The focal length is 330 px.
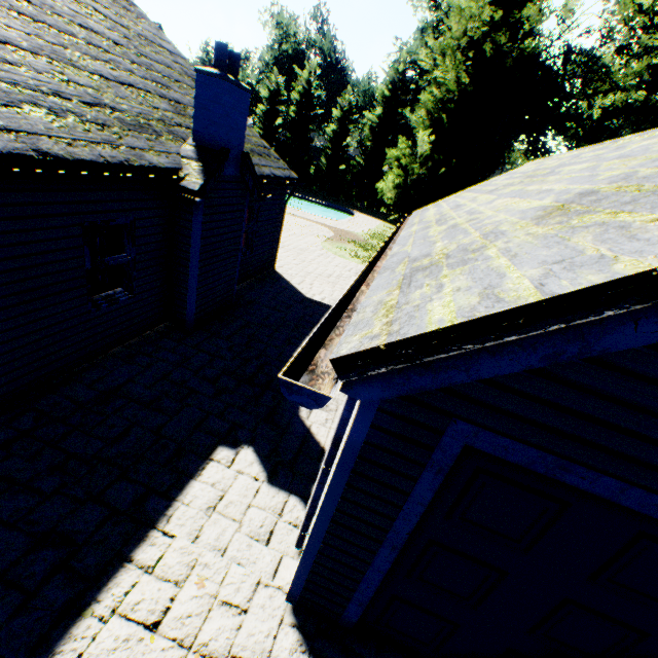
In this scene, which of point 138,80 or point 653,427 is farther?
point 138,80

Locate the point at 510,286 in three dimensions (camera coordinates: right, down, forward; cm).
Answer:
(83, -20, 151)

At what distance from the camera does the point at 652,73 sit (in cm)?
3556

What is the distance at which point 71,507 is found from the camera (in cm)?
390

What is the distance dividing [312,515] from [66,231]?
5.23m

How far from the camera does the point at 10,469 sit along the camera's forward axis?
13.4 feet

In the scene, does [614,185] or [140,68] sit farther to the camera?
[140,68]

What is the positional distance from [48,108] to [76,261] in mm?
2049

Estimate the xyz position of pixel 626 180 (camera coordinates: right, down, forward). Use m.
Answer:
(2.32, -1.16, 2.56)

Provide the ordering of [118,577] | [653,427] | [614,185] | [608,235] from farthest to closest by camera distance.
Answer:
[118,577], [614,185], [653,427], [608,235]

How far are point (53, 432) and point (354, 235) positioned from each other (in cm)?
2198

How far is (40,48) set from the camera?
4789 mm

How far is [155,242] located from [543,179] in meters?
6.90

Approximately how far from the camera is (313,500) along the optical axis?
373cm

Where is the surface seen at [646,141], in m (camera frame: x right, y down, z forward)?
(3.99, -2.36, 4.14)

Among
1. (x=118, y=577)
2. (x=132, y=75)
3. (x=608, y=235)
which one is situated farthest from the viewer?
(x=132, y=75)

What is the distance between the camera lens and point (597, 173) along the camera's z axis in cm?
341

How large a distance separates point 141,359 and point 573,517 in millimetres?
6888

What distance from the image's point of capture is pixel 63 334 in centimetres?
537

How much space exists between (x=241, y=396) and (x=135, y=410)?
1.75 m

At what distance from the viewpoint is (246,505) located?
4.46 meters

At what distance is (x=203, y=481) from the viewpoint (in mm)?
4598

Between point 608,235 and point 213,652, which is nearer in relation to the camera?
point 608,235
